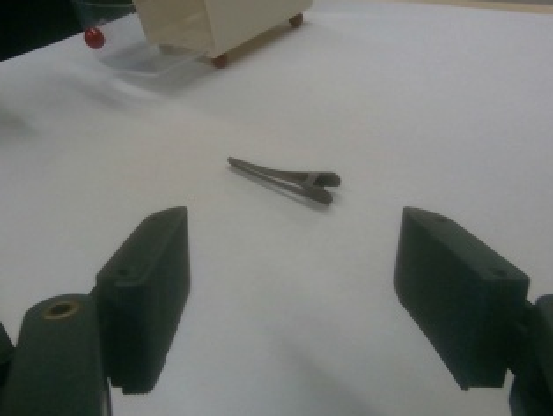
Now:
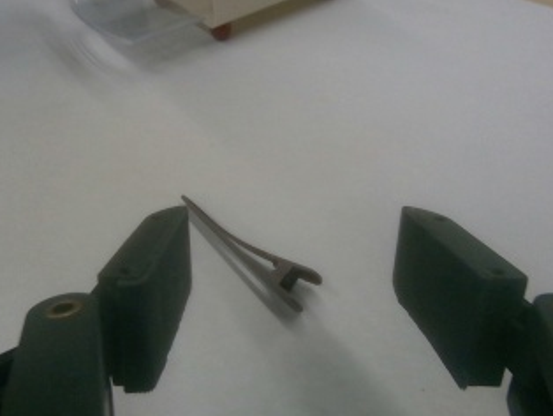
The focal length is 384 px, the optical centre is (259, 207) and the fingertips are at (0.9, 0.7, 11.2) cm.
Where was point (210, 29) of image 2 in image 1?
[212, 59]
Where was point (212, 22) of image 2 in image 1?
[213, 53]
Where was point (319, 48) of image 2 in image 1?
[299, 61]
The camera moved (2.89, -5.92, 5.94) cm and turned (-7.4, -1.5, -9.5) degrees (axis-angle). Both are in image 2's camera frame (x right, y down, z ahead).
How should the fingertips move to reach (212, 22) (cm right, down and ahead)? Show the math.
Same point in image 1: (213, 53)
Lens distortion: small
Without the rotation = (213, 53) rotated by (7.4, 1.5, 9.5) degrees = (252, -13)
Disparity in x = 252 − 212 = 40 px
Pixels from centre = 252 − 259 = -7 px
Depth = (focal length × move right − pixels from centre × move ahead) ÷ disparity = (384 × 2.89 − (-7) × 5.94) ÷ 40 = (1109.76 − (-41.58)) ÷ 40 = 1151.34 ÷ 40 = 28.8 cm
Right of the camera = (x − centre x) × depth ÷ focal length = (212 − 259) × 28.8 ÷ 384 = -3.5 cm
Down from the camera = (y − centre y) × depth ÷ focal length = (22 − 207) × 28.8 ÷ 384 = -13.9 cm
Offset = (right, down, depth) − fingertips = (-3.5, -13.9, 28.8) − (0.9, 0.7, 11.2) = (-4.4, -14.6, 17.6) cm
Between the fingers? no
